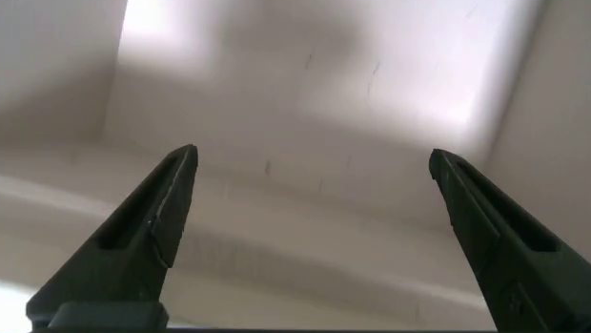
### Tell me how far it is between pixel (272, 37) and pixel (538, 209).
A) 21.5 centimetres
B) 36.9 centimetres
A) 21.5 centimetres

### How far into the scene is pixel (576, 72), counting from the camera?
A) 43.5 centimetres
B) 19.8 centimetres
B) 19.8 centimetres

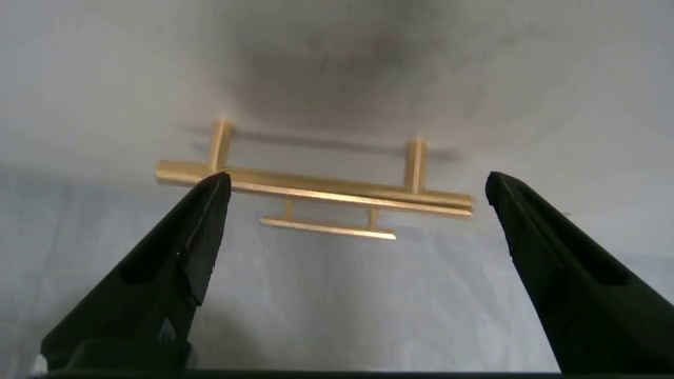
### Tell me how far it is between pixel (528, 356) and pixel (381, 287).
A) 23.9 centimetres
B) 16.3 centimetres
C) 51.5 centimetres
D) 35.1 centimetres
A) 23.9 centimetres

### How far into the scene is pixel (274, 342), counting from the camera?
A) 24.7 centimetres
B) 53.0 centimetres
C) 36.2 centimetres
B) 53.0 centimetres

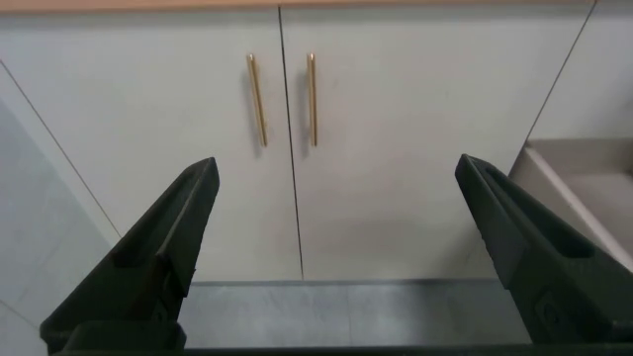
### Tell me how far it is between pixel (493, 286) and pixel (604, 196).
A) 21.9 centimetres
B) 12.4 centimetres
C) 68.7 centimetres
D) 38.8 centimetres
D) 38.8 centimetres

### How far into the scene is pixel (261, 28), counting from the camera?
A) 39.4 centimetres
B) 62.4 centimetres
A) 39.4 centimetres

